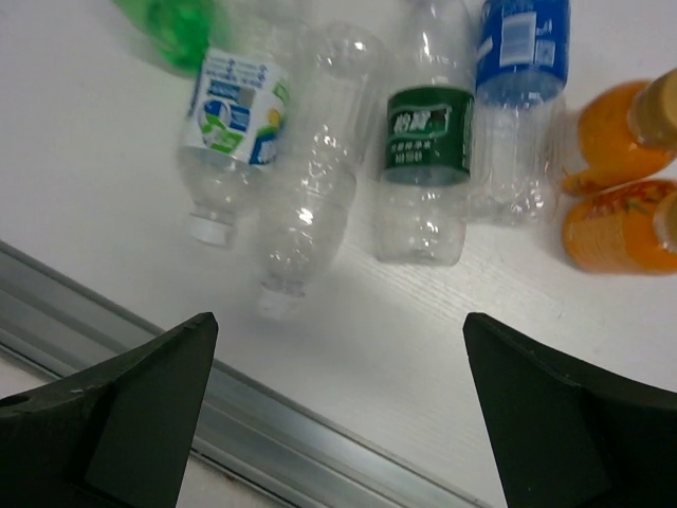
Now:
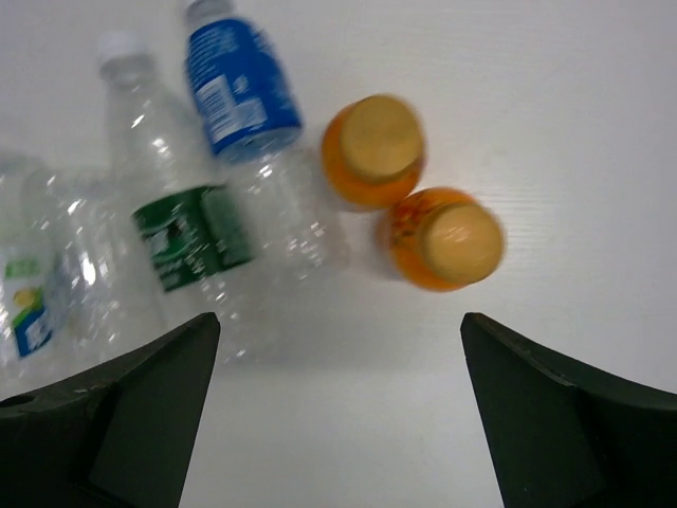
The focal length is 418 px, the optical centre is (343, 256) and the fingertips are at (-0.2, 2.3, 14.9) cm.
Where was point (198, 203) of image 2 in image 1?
[462, 105]
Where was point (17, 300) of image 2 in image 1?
[269, 114]
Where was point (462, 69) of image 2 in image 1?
out of view
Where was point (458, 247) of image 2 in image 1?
out of view
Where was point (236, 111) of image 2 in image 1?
[533, 45]
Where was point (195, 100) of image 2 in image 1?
[486, 31]
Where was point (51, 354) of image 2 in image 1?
[268, 173]
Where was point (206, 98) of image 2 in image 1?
[509, 27]
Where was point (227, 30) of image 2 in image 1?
out of view
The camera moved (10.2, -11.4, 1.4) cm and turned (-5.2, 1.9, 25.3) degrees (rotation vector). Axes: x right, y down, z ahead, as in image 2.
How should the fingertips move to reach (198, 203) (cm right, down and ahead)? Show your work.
Match in image 1: (462, 105)
Lens distortion: small
With the camera's turn undone = (462, 105) rotated by (5.2, -1.9, -25.3) degrees = (365, 27)
Parallax in y = 27 − 203 = -176 px
Pixels from centre = 27 − 256 = -229 px
Depth = (focal length × move down − pixels from centre × move ahead) ÷ parallax = (418 × (-11.4) − (-229) × 1.4) ÷ (-176) = (-4765.2 − (-320.6)) ÷ (-176) = -4444.6 ÷ (-176) = 25.3 cm
Right of the camera = (x − centre x) × depth ÷ focal length = (198 − 343) × 25.3 ÷ 418 = -8.8 cm
Down from the camera = (y − centre y) × depth ÷ focal length = (203 − 256) × 25.3 ÷ 418 = -3.2 cm
Offset = (right, down, depth) − fingertips = (-8.8, -3.2, 25.3) − (-0.2, 2.3, 14.9) = (-8.6, -5.5, 10.4) cm
Would closing now pinch that exact spot? no
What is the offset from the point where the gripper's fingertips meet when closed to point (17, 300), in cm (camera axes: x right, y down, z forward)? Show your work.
Match in image 1: (269, 114)
Lens distortion: small
With the camera's turn undone = (269, 114) rotated by (5.2, -1.9, -25.3) degrees = (188, 121)
Parallax in y = 121 − 300 = -179 px
Pixels from centre = 121 − 256 = -135 px
Depth = (focal length × move down − pixels from centre × move ahead) ÷ parallax = (418 × (-11.4) − (-135) × 1.4) ÷ (-179) = (-4765.2 − (-189)) ÷ (-179) = -4576.2 ÷ (-179) = 25.6 cm
Right of the camera ≈ -20.3 cm
Down from the camera ≈ 2.7 cm
Offset = (right, down, depth) − fingertips = (-20.3, 2.7, 25.6) − (-0.2, 2.3, 14.9) = (-20.1, 0.4, 10.7) cm
Would closing now pinch that exact spot? no
